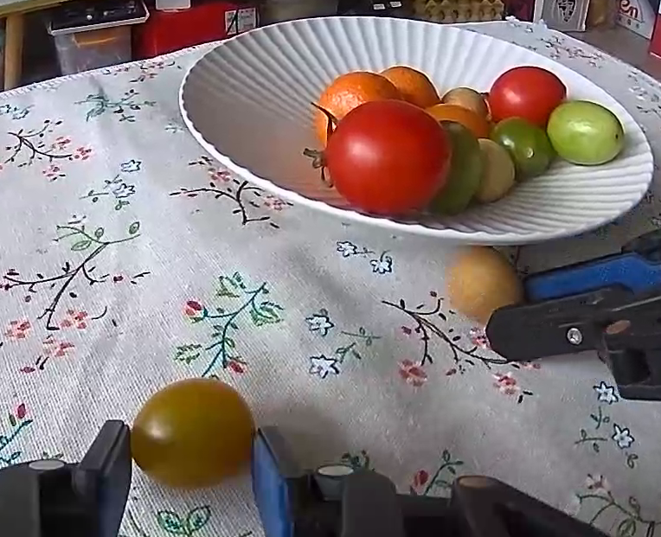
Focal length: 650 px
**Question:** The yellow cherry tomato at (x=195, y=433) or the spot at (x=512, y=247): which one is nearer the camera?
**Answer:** yellow cherry tomato at (x=195, y=433)

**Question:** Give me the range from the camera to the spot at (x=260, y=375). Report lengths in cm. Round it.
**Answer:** 19

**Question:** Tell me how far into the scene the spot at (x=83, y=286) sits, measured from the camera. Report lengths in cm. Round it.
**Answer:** 22

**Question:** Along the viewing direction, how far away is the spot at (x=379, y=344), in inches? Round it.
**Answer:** 8

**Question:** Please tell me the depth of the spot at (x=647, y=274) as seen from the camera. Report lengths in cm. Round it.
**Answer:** 20

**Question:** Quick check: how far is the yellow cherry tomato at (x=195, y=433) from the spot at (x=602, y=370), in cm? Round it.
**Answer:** 15

